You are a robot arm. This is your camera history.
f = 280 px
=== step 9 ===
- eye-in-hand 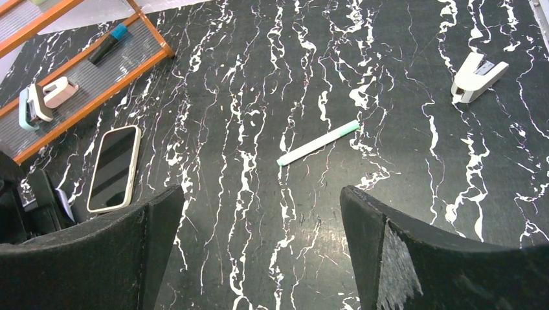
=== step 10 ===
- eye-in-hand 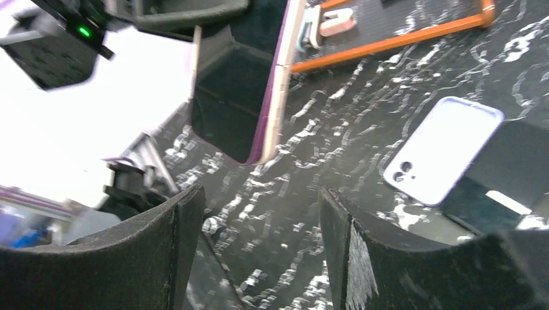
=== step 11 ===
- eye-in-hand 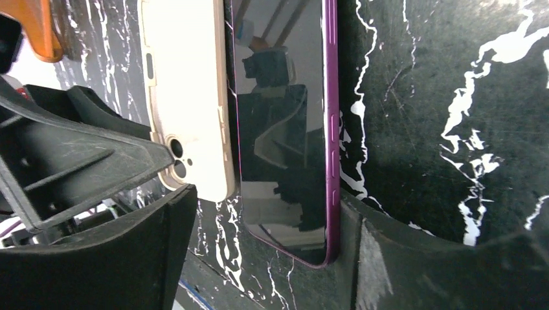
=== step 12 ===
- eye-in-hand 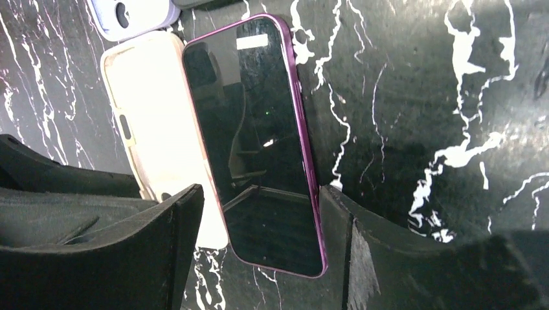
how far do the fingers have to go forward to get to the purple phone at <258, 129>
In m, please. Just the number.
0.027

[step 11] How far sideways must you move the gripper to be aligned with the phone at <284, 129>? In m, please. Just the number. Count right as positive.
+0.013

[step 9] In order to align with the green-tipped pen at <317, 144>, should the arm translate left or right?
right

